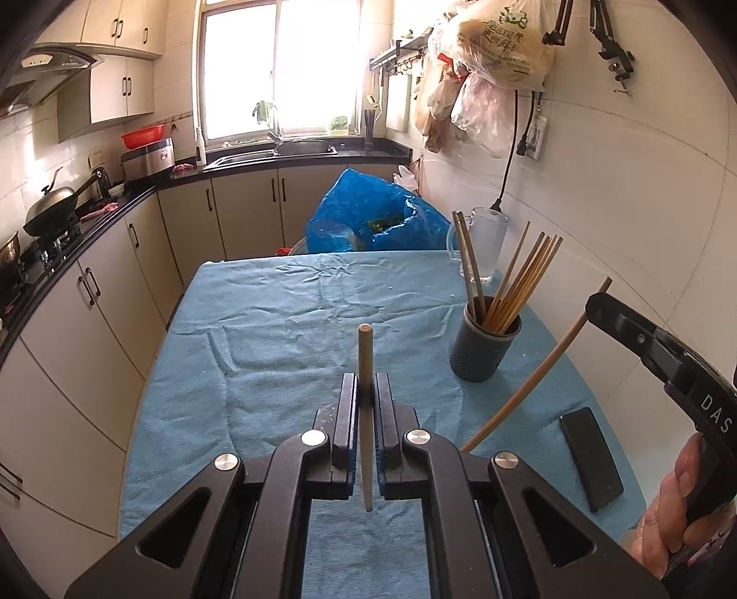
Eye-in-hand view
What's the z-distance of point (388, 329) from the camera in cm? Just the number.
=> 45.7
What's the z-distance of point (312, 152) from the camera in cm? Just the number.
=> 140.3
What's the z-distance of point (329, 69) from the camera in cm? Just the number.
=> 141.9
What's the z-distance of point (391, 94) from the camera in cm? Just the number.
=> 136.2
What's the z-distance of point (342, 550) from the camera in cm? Just the number.
=> 20.2
What's the z-distance of point (333, 397) from the camera in cm? Just the number.
=> 35.1
the camera and point (501, 175) more than 30 cm apart? Answer yes or no.
=> yes
What's the as-the-crow-flies distance from point (501, 175) to point (312, 152) in cm? Just the number.
=> 110.6
